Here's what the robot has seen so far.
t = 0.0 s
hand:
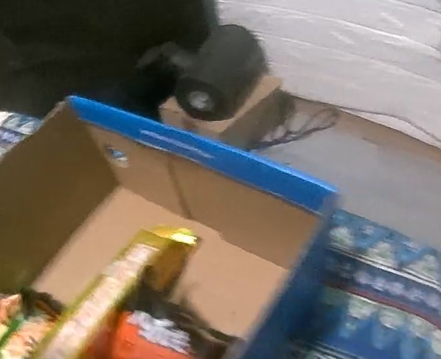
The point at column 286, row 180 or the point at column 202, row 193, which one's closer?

I'd say the point at column 286, row 180.

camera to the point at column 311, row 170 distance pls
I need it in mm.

Around 884 mm.

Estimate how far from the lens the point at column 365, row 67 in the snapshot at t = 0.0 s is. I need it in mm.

Around 824 mm.

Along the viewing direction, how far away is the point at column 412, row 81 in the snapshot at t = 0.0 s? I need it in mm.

Close to 771 mm.

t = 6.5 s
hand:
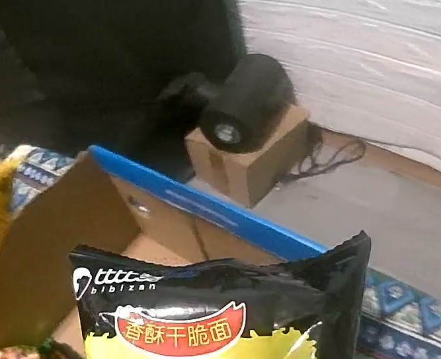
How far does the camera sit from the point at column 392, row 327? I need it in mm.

Maybe 270 mm.

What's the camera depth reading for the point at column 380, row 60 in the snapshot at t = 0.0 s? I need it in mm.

I'd estimate 788 mm.

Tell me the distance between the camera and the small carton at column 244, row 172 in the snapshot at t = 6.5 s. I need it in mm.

Approximately 834 mm.

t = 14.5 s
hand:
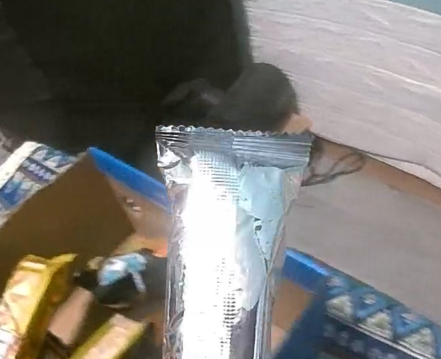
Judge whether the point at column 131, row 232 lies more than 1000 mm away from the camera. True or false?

False.

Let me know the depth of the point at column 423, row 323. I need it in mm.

Somewhere near 274 mm.

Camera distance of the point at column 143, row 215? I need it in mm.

357 mm from the camera.

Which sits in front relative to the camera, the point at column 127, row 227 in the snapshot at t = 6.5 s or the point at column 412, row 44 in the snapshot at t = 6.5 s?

The point at column 127, row 227 in the snapshot at t = 6.5 s, I think.

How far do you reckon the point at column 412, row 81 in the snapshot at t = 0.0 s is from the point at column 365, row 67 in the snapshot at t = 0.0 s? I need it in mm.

105 mm or so.

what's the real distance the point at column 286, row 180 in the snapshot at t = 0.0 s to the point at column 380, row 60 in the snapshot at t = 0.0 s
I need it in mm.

My estimate is 680 mm.

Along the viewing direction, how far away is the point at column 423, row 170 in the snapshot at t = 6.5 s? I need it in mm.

The camera is 848 mm from the point at column 423, row 170 in the snapshot at t = 6.5 s.

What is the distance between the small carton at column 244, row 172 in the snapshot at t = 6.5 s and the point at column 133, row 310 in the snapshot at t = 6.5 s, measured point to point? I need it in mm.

Best guess: 745 mm.

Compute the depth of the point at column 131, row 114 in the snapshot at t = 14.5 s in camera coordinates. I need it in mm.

Roughly 788 mm.

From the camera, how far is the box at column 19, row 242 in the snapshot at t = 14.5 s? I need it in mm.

The camera is 311 mm from the box at column 19, row 242 in the snapshot at t = 14.5 s.

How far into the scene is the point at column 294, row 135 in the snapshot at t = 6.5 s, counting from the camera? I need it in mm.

The point at column 294, row 135 in the snapshot at t = 6.5 s sits about 917 mm away.

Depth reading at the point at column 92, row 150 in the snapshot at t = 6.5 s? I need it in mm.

That's 312 mm.

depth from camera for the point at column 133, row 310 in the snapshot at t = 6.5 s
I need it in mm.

Somewhere near 94 mm.

